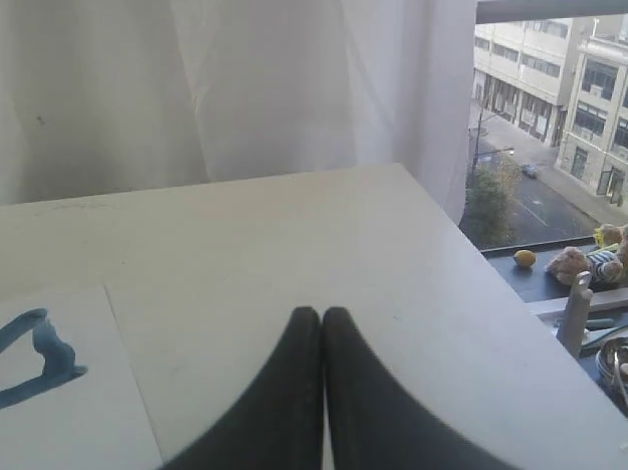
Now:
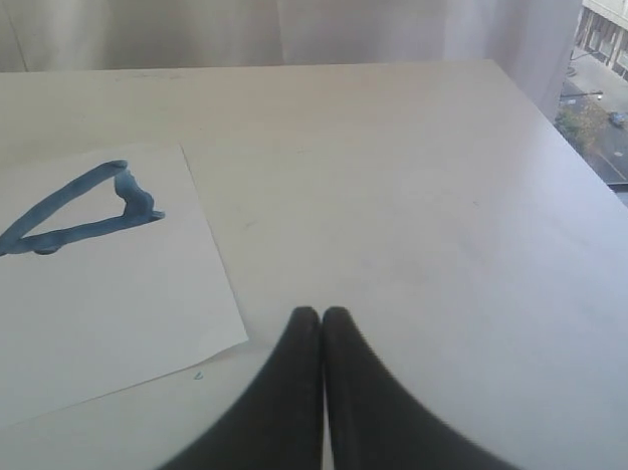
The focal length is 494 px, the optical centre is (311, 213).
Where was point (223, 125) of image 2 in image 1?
[147, 253]
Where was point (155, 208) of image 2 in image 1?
[76, 362]
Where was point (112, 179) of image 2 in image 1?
[30, 332]
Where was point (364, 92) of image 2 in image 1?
[283, 202]
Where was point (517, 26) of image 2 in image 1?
[416, 122]
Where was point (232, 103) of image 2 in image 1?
[156, 228]
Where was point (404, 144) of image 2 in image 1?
[323, 254]
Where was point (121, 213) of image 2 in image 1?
[40, 372]
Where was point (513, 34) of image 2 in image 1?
[414, 129]
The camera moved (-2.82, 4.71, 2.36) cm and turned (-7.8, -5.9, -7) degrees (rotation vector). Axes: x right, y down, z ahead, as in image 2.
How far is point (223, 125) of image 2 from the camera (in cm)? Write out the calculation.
Same point in image 1: (147, 253)
Lens distortion: small
Corrected for the turn = (147, 253) rotated by (7.8, 5.9, 7) degrees = (202, 169)
Shift in y = 169 - 125 = 44 px
Pixels from centre = 169 - 213 = -44 px
Depth = (focal length × move down - pixels from centre × move ahead) / shift = (494 × 4.71 - (-44) × 2.36) / 44 = (2326.74 - (-103.84)) / 44 = 2430.58 / 44 = 55.2 cm
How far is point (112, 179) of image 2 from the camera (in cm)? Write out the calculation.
Same point in image 1: (30, 332)
Lens distortion: small
Corrected for the turn = (30, 332) rotated by (7.8, 5.9, 7) degrees = (91, 229)
Shift in y = 229 - 179 = 50 px
Pixels from centre = 229 - 213 = 16 px
Depth = (focal length × move down - pixels from centre × move ahead) / shift = (494 × 4.71 - 16 × 2.36) / 50 = (2326.74 - 37.76) / 50 = 2288.98 / 50 = 45.8 cm
